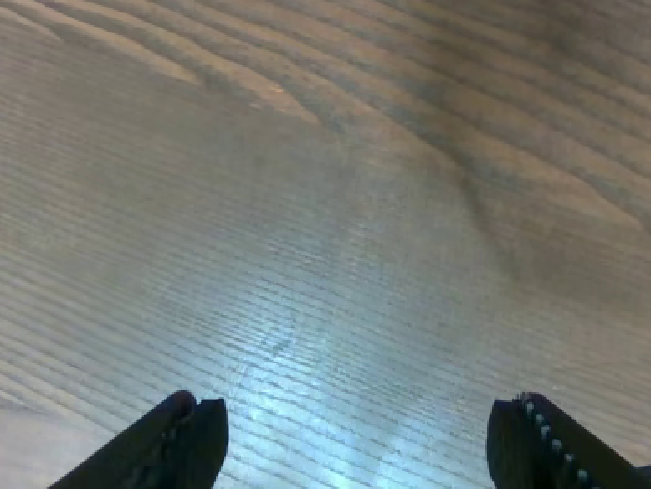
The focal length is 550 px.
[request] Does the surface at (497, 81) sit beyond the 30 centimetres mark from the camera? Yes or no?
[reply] No
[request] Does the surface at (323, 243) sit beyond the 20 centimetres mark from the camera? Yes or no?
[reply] Yes
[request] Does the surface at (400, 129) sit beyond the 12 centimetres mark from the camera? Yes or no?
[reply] Yes
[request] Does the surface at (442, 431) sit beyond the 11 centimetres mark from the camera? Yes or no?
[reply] Yes
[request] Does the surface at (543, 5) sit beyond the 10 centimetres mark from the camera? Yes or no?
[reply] Yes
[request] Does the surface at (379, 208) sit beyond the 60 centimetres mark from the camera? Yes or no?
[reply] No
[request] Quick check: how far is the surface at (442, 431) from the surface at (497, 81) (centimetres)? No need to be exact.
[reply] 17 centimetres
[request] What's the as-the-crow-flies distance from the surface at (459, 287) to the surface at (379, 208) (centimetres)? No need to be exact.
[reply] 5 centimetres
